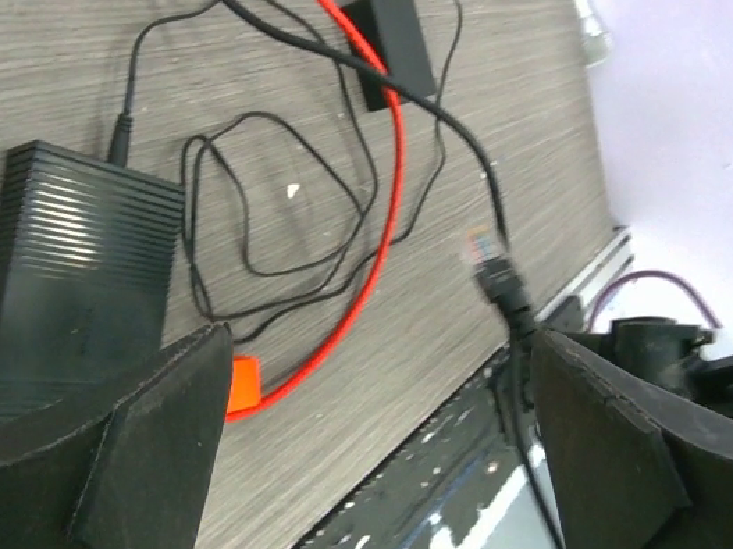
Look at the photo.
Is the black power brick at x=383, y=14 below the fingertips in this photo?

No.

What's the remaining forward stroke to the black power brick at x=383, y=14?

Around 28.3cm to go.

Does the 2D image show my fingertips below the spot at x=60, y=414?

No.

